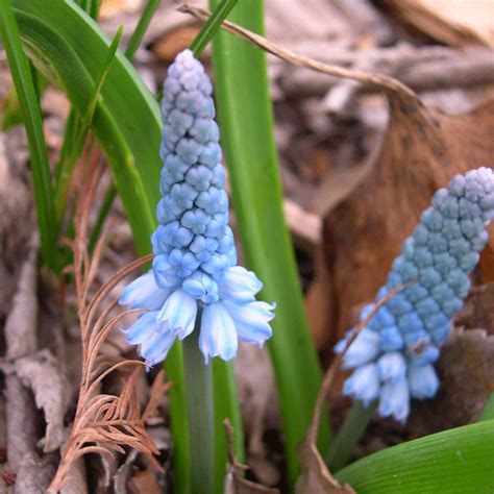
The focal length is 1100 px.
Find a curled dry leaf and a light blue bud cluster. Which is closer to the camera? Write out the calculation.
Curled dry leaf: at (96, 322), depth: about 20.1 cm
Light blue bud cluster: at (194, 238), depth: about 16.8 cm
Comparison: 16.8 < 20.1
Closer to the camera: light blue bud cluster
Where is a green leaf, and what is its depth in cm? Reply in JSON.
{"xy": [120, 146], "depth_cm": 20.2}
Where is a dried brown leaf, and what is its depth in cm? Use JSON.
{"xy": [47, 393], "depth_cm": 21.0}
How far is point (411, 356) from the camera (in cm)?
20.8
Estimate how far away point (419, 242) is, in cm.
19.4
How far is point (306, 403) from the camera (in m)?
0.231
